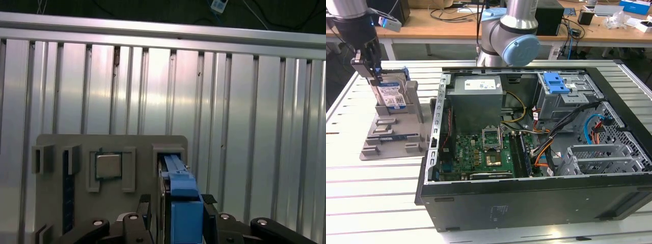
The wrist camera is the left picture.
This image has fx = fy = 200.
From where the picture was taken, the processor chip at x=108, y=165 is about 26.6 cm away.
The point at x=159, y=94 appears at a camera distance of 28.6 cm.
Of the blue bracket at x=183, y=203 and the point at x=53, y=121, nearest the camera position is the blue bracket at x=183, y=203.
In this image, the depth of the point at x=15, y=98 is roughly 28.1 cm.
A straight line from the blue bracket at x=183, y=203 to the point at x=307, y=230 would be 27.9 cm long.
As far as I can tell, the point at x=284, y=96 is 29.0 cm from the camera.
From where the picture was taken, the point at x=307, y=230 is about 29.0 cm away.
The camera sees the point at x=187, y=163 at a depth of 28.4 cm.
